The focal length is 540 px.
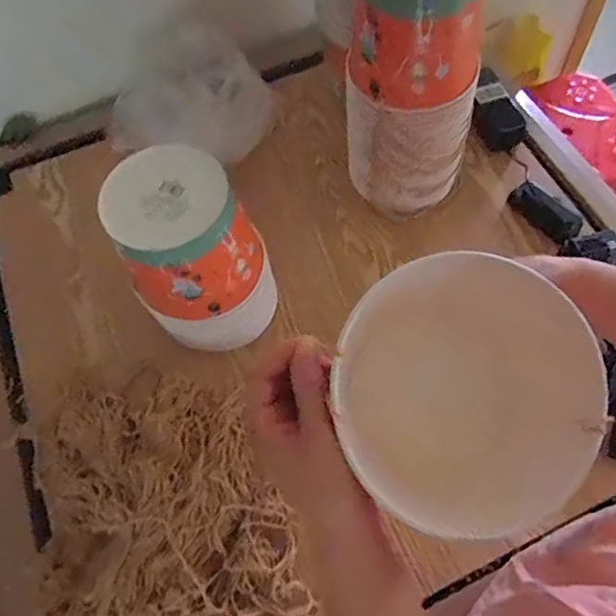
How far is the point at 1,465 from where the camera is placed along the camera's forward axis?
68.4 cm

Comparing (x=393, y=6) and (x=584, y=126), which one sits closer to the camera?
(x=393, y=6)

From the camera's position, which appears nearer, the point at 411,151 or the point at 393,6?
the point at 393,6

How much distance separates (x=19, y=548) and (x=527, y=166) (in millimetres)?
830

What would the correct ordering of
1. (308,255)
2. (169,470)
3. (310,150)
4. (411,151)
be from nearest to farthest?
(169,470)
(411,151)
(308,255)
(310,150)

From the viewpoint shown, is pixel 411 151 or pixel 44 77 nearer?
pixel 411 151

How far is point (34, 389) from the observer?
71.5cm

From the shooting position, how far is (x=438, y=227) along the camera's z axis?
781mm

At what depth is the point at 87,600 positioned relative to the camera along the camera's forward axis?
57.1cm

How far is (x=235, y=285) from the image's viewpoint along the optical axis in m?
0.610

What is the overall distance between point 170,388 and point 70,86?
57.0 cm

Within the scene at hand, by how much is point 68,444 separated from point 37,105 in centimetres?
60.7

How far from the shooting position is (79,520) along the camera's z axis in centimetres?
60.3

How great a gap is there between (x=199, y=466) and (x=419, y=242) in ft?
1.383

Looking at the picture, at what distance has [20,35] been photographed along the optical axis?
34.39 inches

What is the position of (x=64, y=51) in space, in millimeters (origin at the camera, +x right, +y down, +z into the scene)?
(-382, -404, 880)

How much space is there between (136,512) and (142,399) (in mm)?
142

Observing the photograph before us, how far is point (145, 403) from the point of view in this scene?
67.4 cm

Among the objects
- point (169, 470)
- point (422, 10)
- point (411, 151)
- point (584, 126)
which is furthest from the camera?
point (584, 126)

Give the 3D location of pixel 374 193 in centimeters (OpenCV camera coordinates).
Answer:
(9.7, -16.8, 78.3)

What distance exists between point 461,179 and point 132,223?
1.586ft

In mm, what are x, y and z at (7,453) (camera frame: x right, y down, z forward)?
(-363, 176, 688)

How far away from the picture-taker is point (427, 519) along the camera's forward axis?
0.307 meters
